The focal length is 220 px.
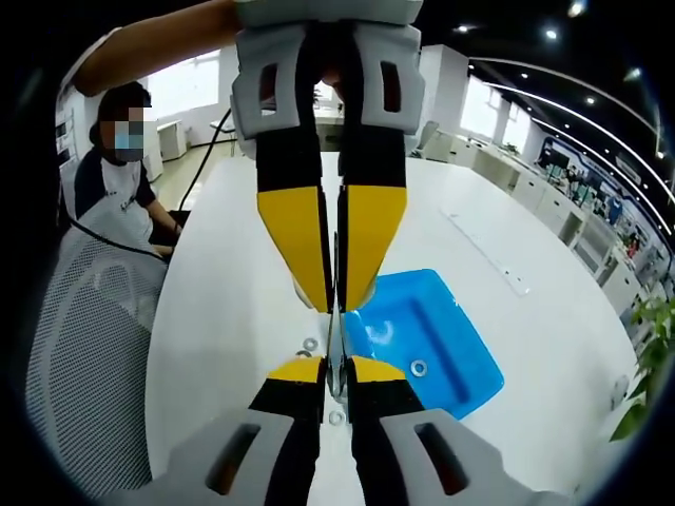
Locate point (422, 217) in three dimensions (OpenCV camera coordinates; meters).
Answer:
(0.182, -0.090, 0.465)

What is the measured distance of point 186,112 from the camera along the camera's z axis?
2848mm

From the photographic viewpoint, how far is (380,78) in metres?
0.064

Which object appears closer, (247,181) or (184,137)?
(247,181)

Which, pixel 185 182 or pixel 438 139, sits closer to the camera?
pixel 185 182

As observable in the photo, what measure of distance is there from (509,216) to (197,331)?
2.798ft

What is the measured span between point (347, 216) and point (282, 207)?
2.2 cm

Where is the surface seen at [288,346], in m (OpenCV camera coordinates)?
(-0.055, 0.094, 0.220)

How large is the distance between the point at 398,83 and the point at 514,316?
1.224ft

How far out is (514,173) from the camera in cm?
217.1

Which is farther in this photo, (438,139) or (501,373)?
(438,139)

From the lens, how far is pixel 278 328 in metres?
0.236

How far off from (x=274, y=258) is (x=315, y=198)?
0.266 metres

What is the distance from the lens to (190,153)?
328.7 cm

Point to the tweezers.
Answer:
[334, 342]

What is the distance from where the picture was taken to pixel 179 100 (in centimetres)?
263.0

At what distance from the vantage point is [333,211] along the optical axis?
0.439 meters

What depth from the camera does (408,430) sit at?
49 mm

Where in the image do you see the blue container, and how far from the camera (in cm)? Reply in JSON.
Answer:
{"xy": [455, 337], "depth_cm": 21.5}
